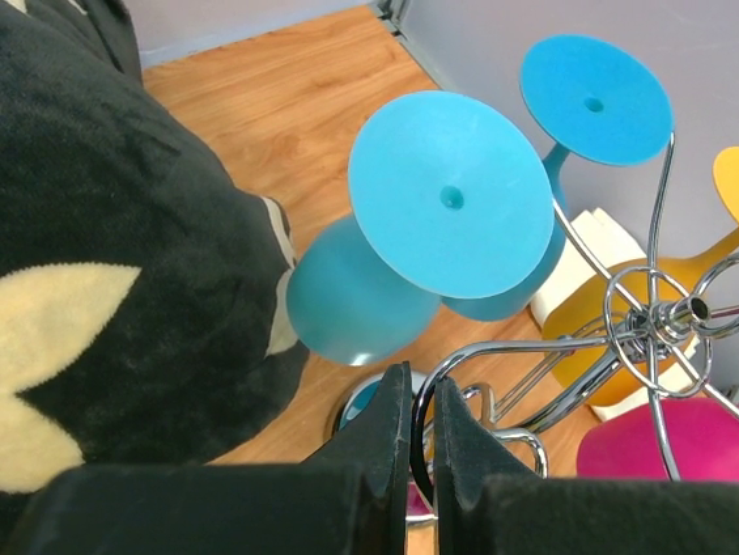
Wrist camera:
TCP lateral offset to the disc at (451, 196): right: 0.8 centimetres
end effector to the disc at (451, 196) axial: 6.4 centimetres
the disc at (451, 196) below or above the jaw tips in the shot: above
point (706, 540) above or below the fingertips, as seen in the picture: below
